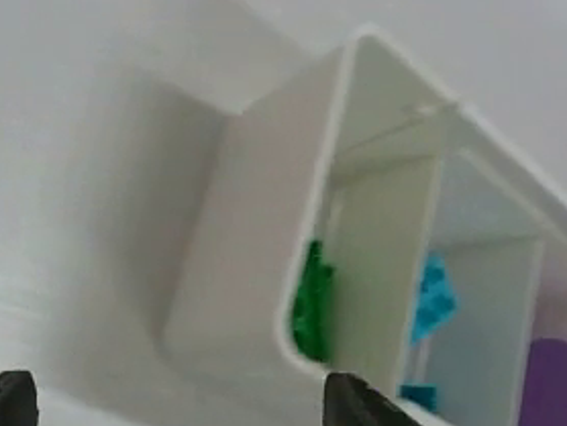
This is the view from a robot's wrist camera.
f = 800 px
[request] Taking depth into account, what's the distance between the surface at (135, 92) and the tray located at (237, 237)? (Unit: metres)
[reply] 0.086
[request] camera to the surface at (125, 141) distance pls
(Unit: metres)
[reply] 0.344
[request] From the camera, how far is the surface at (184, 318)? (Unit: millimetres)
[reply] 327
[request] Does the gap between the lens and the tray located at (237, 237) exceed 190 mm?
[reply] yes
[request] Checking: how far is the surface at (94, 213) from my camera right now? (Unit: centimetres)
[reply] 32.8
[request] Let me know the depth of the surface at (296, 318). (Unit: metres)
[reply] 0.363
